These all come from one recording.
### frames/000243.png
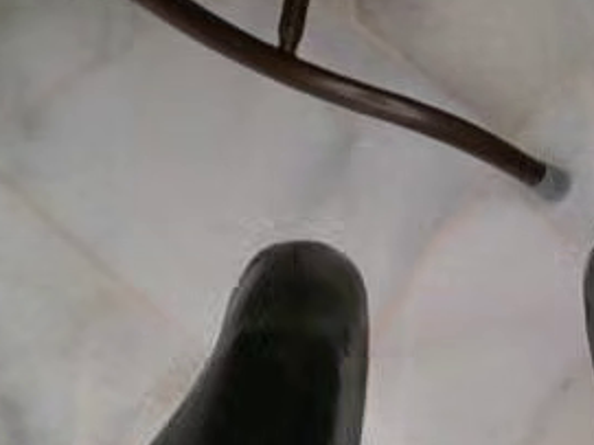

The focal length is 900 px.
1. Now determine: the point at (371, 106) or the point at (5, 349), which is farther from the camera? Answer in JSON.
{"value": "point at (5, 349)"}
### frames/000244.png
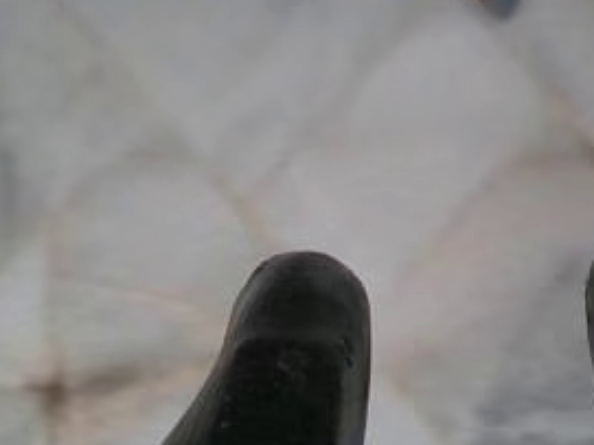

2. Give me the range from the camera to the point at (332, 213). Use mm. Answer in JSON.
{"value_mm": 758}
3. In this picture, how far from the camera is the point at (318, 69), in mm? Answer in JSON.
{"value_mm": 800}
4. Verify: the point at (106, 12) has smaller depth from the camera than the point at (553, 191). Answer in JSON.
{"value": false}
